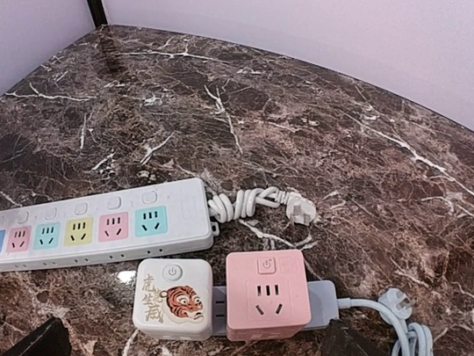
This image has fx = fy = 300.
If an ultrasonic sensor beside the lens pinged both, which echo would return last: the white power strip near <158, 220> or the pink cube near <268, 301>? the white power strip
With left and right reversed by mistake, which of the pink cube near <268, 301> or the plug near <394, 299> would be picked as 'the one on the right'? the pink cube
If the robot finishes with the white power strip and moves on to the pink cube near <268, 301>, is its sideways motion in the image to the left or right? right
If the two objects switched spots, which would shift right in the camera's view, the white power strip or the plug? the white power strip
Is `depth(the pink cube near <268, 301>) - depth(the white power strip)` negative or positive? negative
